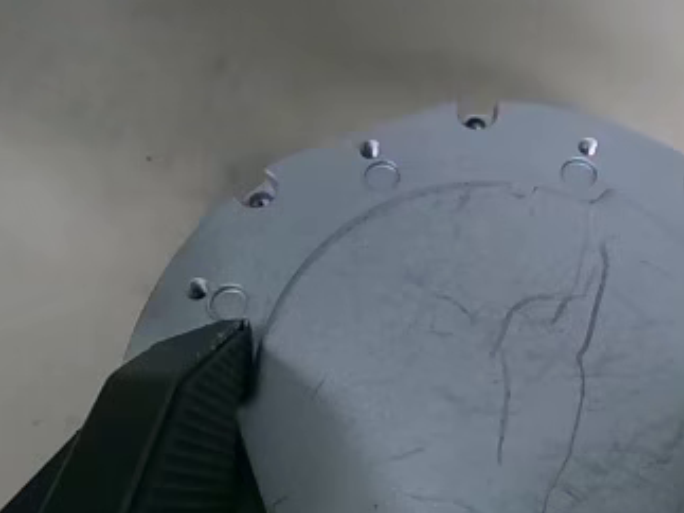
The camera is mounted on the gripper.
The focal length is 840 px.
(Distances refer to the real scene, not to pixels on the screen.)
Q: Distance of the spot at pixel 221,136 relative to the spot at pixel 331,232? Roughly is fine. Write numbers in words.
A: six centimetres
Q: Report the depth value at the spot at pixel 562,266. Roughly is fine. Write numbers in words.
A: ten centimetres
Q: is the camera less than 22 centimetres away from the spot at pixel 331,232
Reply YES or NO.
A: YES
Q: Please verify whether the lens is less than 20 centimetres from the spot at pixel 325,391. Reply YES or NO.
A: YES
